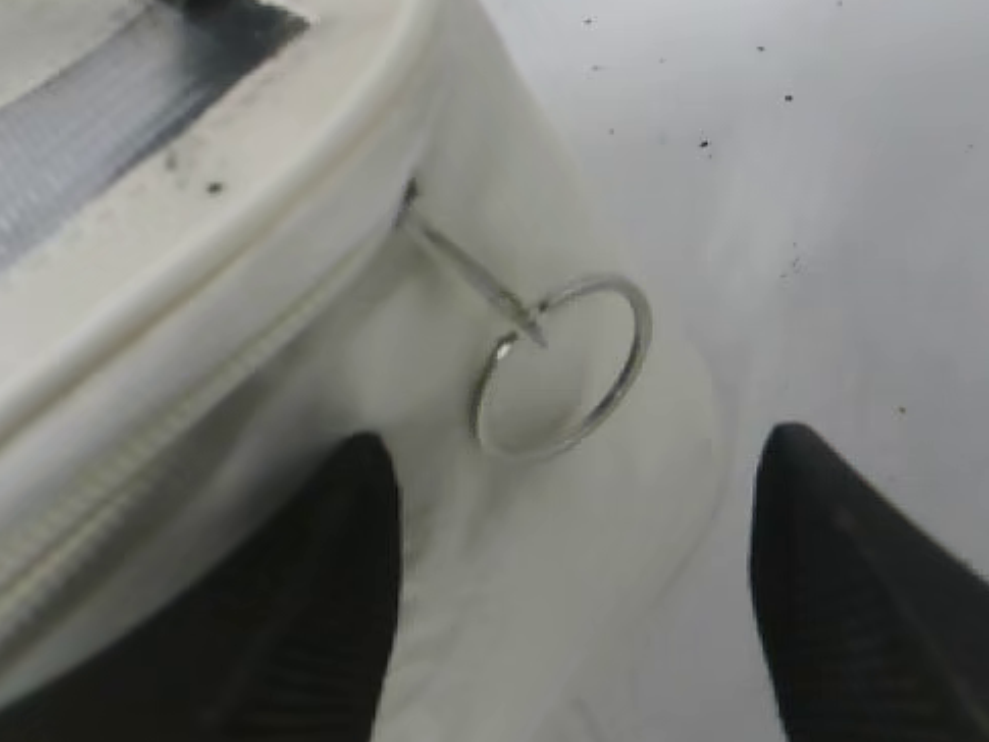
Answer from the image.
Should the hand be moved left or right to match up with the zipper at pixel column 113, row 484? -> Left, I think.
